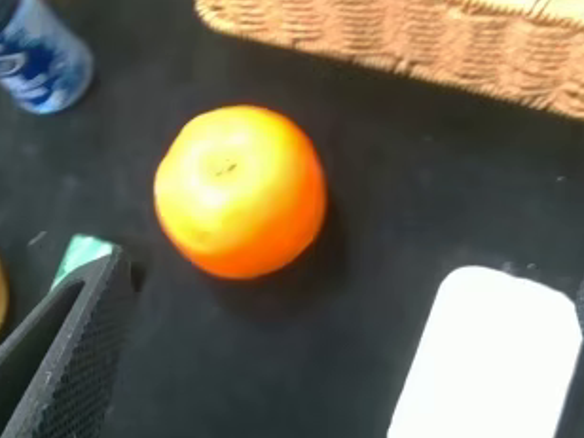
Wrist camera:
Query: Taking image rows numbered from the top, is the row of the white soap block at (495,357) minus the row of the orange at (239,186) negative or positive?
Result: positive
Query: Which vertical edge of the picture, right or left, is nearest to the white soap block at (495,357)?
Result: right
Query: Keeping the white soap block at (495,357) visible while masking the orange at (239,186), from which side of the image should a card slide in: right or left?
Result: left
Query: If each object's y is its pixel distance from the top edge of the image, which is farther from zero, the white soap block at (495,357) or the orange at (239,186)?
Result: the white soap block
